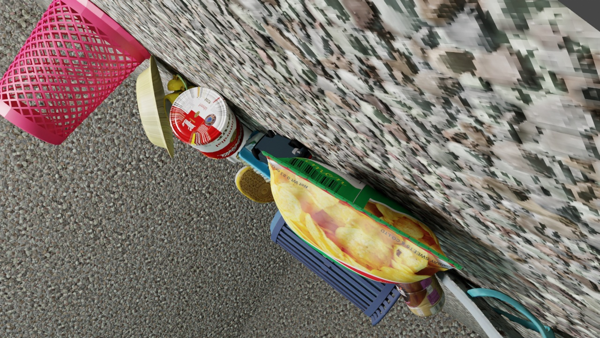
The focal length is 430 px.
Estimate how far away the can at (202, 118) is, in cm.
67.2
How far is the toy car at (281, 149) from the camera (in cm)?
56.7
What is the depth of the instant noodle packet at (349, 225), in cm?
48.5
